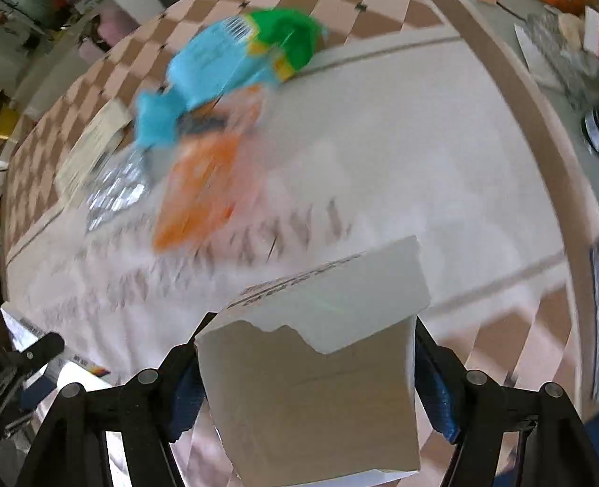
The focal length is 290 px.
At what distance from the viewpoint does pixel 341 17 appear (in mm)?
237

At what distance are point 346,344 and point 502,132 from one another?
0.21 metres

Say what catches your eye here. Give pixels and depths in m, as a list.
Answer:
- torn open white cardboard box (319, 374): 0.074 m

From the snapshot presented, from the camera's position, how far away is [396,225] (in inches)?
7.72

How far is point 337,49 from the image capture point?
0.742 ft

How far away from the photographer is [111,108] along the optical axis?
285 millimetres

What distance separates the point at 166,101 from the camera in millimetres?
260

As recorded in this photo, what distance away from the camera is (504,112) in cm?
17.8

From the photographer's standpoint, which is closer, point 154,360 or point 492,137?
point 492,137

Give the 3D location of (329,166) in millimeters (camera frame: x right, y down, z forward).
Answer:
(23, -59, 216)

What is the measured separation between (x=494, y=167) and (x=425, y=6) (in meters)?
0.19

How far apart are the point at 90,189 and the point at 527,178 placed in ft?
1.44

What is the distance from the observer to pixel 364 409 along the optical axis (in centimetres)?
7.1

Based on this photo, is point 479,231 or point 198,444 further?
point 198,444

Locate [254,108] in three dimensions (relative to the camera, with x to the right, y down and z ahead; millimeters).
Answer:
(-35, -105, 207)

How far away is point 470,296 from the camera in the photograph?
17.6 cm

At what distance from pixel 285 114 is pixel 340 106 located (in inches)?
1.83

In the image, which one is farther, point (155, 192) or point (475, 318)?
point (155, 192)
